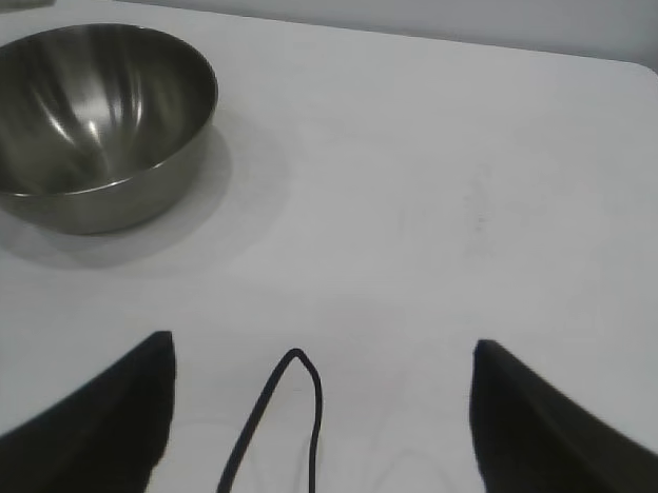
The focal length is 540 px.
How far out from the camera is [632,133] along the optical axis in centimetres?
54.6

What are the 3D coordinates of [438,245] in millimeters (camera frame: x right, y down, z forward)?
(87, 0, 433)

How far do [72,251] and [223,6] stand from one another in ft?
1.534

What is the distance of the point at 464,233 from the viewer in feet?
1.457

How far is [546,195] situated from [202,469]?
0.355 m

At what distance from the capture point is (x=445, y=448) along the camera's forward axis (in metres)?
0.326

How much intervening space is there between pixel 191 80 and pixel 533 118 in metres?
0.342

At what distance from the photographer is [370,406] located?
34.2 cm

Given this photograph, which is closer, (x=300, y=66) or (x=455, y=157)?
(x=455, y=157)

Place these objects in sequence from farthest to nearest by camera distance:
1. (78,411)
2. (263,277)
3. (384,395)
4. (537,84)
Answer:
(537,84) > (263,277) > (384,395) > (78,411)

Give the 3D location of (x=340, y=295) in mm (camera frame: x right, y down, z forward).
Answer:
(8, 36, 398)

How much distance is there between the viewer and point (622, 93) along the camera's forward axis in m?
0.596

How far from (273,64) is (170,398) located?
21.81 inches

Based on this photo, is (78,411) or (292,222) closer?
(78,411)

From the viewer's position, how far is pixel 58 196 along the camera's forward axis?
13.13 inches

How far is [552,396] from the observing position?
0.097m

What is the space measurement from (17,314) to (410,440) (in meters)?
0.278

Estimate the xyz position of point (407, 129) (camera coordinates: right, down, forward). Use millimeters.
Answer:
(79, -118, 539)

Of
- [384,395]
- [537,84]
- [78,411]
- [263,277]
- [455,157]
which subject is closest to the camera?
[78,411]

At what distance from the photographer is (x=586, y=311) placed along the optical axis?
0.397 m

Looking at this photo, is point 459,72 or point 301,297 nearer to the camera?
point 301,297

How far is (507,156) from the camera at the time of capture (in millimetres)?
514

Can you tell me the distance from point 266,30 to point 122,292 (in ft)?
1.367
